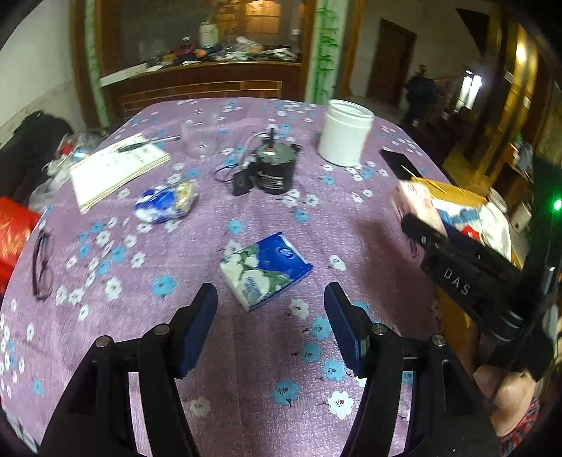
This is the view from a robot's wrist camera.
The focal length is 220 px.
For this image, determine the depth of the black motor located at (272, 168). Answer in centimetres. 27.0
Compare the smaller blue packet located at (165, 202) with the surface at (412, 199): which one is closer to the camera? surface at (412, 199)
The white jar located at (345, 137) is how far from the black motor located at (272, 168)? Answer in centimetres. 15.5
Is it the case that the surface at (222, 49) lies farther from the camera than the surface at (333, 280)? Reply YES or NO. YES
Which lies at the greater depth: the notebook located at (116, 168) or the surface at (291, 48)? surface at (291, 48)
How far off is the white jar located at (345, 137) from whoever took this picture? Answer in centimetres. 32.4
